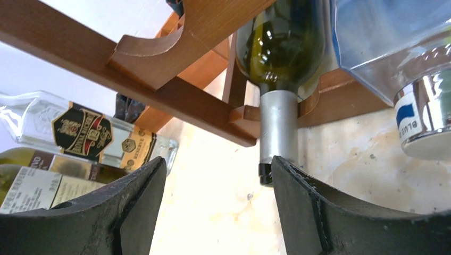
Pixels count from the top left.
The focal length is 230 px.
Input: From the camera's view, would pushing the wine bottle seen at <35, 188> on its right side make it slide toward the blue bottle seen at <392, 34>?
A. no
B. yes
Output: A
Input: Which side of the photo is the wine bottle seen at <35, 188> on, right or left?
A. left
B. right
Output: A
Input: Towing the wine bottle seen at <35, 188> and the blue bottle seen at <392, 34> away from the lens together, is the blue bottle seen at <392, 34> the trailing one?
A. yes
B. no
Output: A
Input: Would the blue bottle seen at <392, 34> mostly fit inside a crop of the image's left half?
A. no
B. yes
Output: A
